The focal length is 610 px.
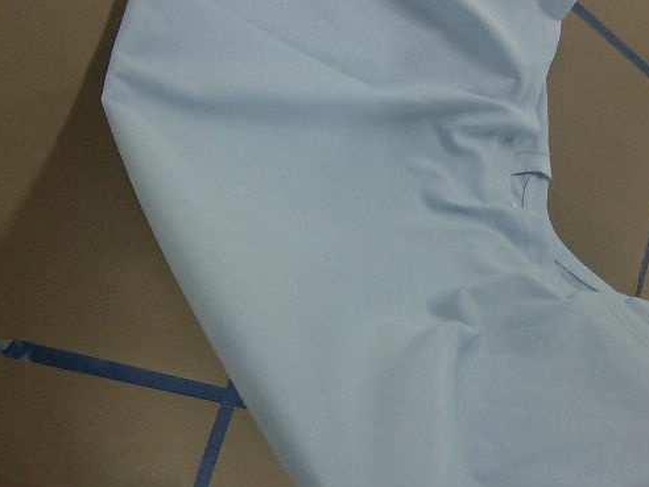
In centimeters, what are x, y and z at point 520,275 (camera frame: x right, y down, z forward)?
(15.3, 2.5, 47.7)

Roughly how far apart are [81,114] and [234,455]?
0.23 metres

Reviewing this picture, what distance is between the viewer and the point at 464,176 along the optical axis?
0.47m

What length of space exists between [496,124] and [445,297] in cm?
14.4

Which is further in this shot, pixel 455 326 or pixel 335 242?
pixel 455 326

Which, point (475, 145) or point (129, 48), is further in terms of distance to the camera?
point (475, 145)

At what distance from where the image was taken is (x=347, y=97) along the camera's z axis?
41.4cm

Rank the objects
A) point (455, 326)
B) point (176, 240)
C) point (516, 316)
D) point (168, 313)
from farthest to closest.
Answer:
point (516, 316)
point (455, 326)
point (168, 313)
point (176, 240)

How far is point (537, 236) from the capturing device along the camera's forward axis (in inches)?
19.69

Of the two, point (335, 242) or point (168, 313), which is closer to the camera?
point (168, 313)

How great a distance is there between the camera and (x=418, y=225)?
1.468ft

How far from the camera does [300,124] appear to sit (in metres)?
0.40

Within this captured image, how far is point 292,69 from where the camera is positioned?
0.39 m

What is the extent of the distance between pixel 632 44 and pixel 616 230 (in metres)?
0.18

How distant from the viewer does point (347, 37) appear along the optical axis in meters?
0.42

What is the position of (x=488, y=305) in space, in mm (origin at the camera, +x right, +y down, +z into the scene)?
(125, 47, 463)

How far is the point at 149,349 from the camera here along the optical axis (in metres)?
0.37

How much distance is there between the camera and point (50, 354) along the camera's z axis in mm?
339

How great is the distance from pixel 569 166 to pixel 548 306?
14.3 centimetres

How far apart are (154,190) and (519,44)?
319 mm

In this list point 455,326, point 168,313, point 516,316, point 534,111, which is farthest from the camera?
point 534,111

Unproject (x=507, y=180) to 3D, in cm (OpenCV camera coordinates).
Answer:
(14.7, -5.1, 49.3)

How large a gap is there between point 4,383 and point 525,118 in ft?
1.36
